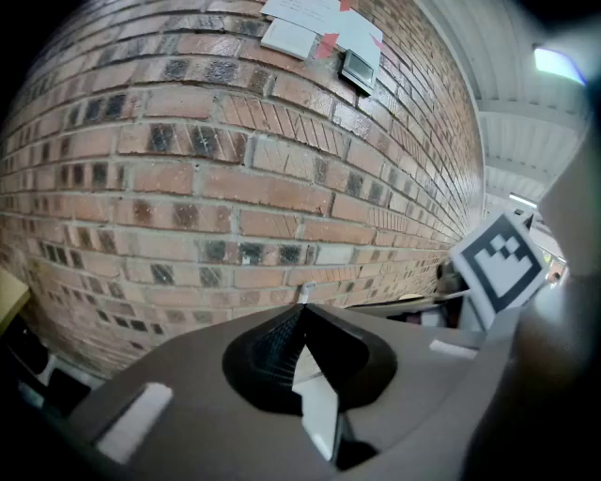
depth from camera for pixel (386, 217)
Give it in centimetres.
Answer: 38.5
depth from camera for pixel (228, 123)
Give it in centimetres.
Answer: 16.6
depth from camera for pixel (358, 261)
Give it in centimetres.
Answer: 40.6
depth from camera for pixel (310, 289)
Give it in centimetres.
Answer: 35.6
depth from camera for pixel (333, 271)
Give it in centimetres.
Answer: 37.8
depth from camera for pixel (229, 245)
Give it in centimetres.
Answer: 24.2
